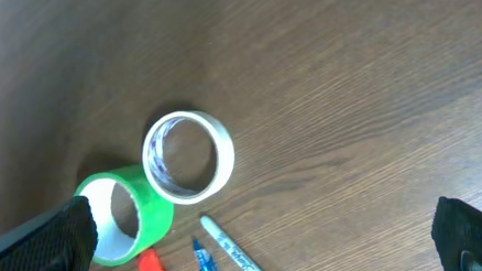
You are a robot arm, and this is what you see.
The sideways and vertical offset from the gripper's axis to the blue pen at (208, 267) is 6 centimetres left and 24 centimetres down.
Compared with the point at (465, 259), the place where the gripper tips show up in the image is higher.
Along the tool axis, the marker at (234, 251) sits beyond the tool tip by 17 centimetres.
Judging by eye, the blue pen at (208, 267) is 36 centimetres from the camera.
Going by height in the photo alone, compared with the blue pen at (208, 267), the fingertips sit higher.
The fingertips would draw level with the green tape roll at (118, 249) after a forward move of 19 centimetres.
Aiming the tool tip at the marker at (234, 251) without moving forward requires 3 centimetres left and 22 centimetres down.
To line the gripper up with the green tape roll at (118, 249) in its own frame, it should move 15 centimetres left and 23 centimetres down.
